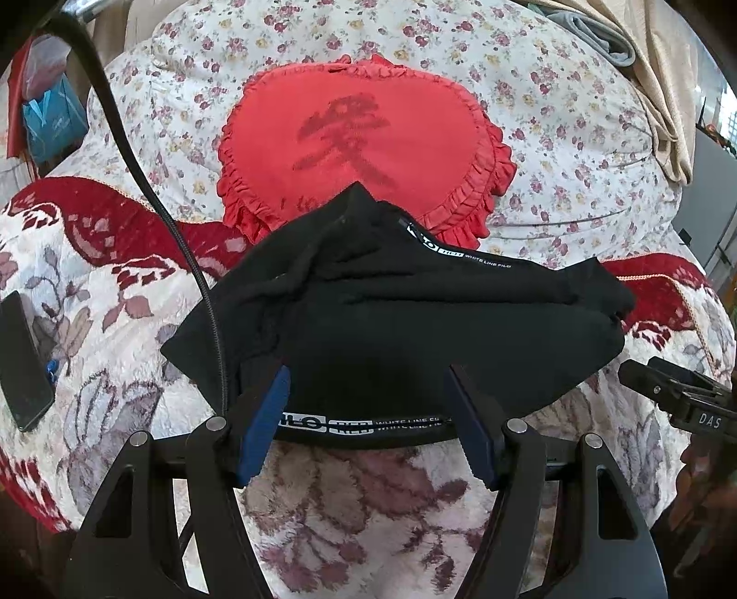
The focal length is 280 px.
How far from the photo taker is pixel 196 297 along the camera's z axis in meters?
0.238

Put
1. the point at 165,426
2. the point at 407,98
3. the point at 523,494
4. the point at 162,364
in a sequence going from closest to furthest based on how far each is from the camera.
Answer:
the point at 523,494, the point at 165,426, the point at 162,364, the point at 407,98

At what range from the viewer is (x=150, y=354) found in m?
0.183

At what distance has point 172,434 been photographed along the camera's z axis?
0.512 ft

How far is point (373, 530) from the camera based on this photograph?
13.7 cm

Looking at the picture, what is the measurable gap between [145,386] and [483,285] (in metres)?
0.313

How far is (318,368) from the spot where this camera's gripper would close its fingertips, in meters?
0.069

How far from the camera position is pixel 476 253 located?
0.304m

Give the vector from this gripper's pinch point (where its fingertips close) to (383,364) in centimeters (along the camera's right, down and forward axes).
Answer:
(1.4, 1.2, 7.7)

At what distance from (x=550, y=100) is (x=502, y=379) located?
0.542 meters

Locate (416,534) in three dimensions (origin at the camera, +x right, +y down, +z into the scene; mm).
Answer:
(33, 153, 137)

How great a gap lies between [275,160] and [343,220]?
13.1 cm

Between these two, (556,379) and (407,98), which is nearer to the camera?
(556,379)

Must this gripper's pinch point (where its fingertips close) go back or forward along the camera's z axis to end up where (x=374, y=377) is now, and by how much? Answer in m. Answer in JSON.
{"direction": "forward", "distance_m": 0.071}

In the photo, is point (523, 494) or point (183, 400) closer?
point (523, 494)

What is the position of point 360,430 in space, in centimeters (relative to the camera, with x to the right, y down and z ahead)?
(-0.3, 8.6, 17.6)

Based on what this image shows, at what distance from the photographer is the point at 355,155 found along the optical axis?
0.295 m

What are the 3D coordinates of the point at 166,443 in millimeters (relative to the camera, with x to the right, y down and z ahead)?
(-64, 45, 66)

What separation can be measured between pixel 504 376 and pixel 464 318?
63mm

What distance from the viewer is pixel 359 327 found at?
0.223m

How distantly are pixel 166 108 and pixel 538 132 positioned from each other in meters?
0.725

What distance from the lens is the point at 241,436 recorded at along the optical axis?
2.77 inches

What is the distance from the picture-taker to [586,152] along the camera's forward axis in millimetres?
416

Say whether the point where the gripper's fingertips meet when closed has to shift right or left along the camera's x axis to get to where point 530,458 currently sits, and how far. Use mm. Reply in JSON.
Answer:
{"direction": "right", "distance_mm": 45}

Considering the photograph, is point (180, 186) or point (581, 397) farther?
point (180, 186)

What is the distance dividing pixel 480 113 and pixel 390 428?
15.77 inches

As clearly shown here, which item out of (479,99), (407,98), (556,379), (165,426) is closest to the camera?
(165,426)
